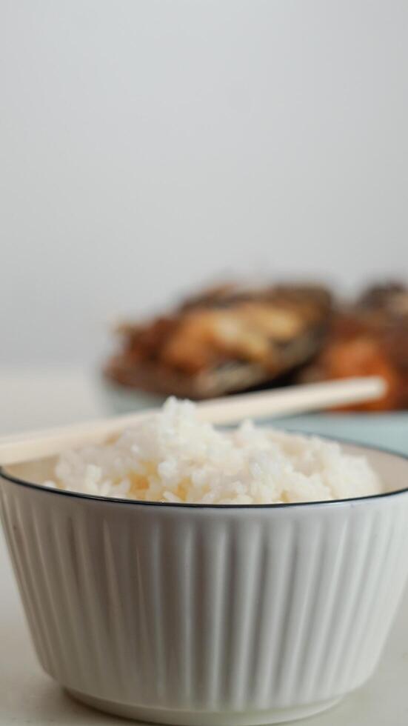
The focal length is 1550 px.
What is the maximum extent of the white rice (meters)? 0.088
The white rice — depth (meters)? 0.429
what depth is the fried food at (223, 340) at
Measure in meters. 0.722
